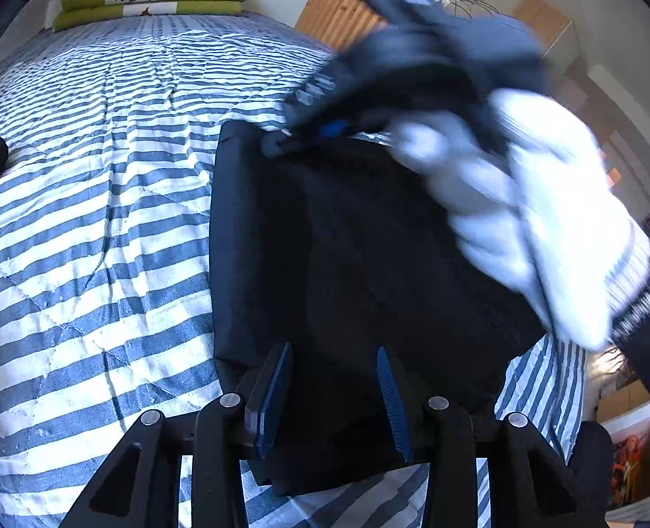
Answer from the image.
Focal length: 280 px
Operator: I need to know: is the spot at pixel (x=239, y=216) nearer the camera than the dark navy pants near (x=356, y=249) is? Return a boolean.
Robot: True
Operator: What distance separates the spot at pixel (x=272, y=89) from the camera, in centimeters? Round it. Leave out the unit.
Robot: 29
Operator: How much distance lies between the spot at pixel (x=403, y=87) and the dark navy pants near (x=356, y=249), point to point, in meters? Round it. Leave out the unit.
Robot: 0.10
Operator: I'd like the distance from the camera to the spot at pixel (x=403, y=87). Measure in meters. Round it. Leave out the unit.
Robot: 0.08
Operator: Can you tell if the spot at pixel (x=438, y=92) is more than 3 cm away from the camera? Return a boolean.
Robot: True
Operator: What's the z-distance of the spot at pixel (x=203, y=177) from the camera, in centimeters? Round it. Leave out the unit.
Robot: 17
